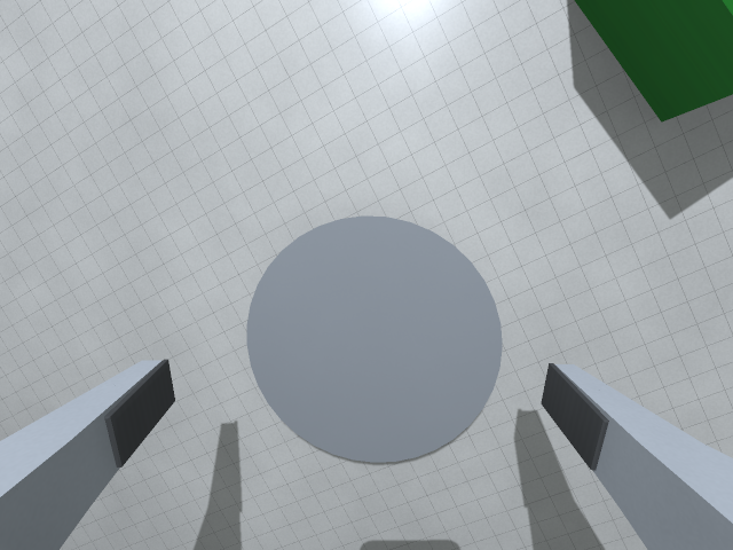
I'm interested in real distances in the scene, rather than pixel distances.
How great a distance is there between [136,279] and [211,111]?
71mm

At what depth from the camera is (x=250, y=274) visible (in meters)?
0.13

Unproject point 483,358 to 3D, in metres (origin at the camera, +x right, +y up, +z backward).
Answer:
(0.041, -0.029, -0.122)

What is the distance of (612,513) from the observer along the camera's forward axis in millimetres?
130

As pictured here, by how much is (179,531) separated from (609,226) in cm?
21.2

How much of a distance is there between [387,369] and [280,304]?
0.05 m

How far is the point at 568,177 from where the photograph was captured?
0.11 metres

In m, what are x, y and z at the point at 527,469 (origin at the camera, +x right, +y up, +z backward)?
(0.061, -0.073, -0.131)

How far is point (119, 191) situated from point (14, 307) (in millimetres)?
72

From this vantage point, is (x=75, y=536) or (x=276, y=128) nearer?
(x=276, y=128)

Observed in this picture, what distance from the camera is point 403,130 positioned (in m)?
0.12

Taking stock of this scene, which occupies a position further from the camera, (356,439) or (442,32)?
(356,439)

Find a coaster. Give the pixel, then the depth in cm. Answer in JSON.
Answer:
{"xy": [375, 339], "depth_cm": 12.6}

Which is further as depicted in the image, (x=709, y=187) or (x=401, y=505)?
(x=401, y=505)

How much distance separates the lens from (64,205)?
136 millimetres

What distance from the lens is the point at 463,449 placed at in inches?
5.22

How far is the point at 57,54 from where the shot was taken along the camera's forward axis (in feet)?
0.42

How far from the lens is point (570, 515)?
0.13 metres
